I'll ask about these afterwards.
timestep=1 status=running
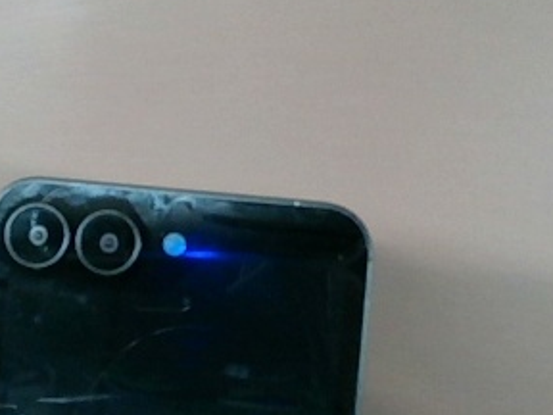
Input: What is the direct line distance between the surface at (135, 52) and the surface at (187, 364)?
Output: 10 centimetres.
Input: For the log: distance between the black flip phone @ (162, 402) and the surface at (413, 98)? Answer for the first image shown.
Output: 12 centimetres.
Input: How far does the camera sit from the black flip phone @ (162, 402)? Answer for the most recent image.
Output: 14 centimetres.
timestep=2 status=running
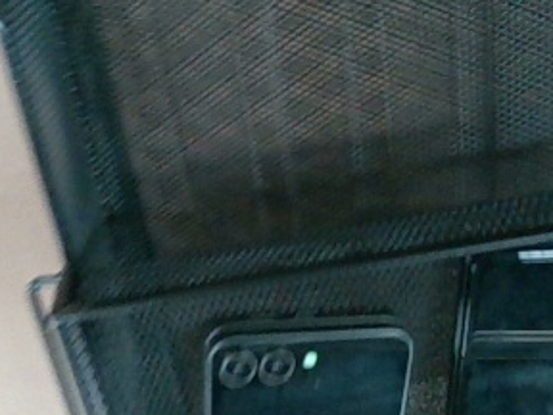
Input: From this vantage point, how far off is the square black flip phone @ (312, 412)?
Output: 27 centimetres.
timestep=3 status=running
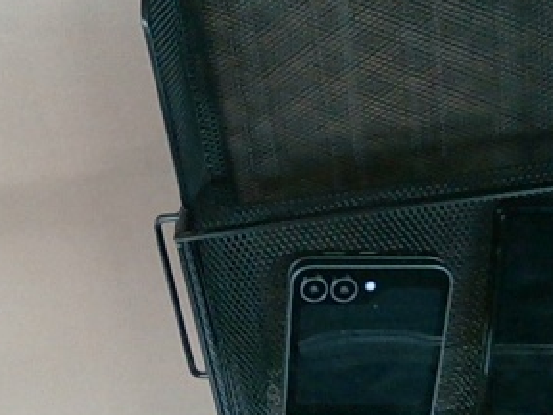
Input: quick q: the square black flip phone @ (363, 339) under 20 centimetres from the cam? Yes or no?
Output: No.
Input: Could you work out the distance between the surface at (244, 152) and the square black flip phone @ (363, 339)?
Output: 16 centimetres.
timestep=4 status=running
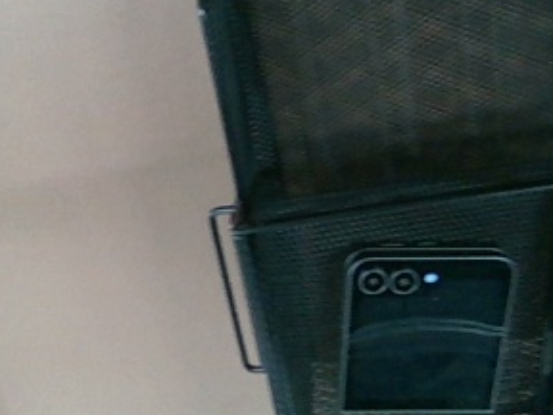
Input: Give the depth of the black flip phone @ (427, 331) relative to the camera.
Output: 34 centimetres.
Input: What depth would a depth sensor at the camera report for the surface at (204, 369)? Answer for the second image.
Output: 26 centimetres.
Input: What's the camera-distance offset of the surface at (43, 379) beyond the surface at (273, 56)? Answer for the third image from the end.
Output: 7 centimetres.
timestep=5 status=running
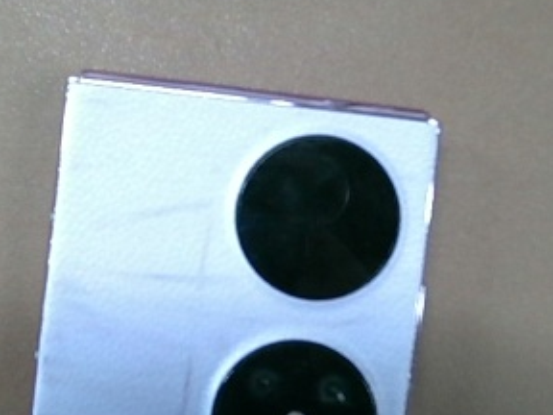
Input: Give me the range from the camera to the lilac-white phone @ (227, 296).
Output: 15 centimetres.
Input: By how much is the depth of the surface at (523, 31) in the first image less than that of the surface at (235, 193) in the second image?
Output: 16 centimetres.
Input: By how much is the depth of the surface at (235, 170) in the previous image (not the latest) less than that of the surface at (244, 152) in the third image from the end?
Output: 13 centimetres.
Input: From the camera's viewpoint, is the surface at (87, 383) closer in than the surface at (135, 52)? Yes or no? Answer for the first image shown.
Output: Yes.
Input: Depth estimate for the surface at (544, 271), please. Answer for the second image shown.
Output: 26 centimetres.
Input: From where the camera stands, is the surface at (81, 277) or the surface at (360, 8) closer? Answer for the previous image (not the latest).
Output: The surface at (360, 8).
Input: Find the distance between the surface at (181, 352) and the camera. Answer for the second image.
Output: 27 centimetres.
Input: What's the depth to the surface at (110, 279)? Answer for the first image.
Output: 14 centimetres.
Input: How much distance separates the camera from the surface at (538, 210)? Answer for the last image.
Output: 17 centimetres.
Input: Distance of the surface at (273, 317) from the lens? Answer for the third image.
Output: 35 centimetres.
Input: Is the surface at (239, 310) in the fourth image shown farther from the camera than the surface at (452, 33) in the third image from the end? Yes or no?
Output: Yes.
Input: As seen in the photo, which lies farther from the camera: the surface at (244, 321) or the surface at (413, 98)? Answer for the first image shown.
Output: The surface at (413, 98).
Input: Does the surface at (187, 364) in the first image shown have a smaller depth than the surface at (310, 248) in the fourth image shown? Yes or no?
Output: Yes.
